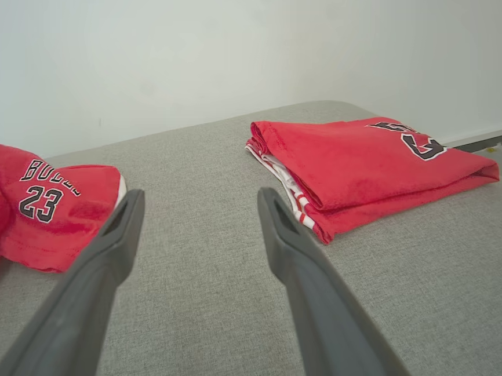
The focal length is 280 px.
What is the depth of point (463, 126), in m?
0.821
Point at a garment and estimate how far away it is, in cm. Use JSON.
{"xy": [361, 169], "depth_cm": 26.7}
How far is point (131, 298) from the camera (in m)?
0.223
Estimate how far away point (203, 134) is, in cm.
46.2
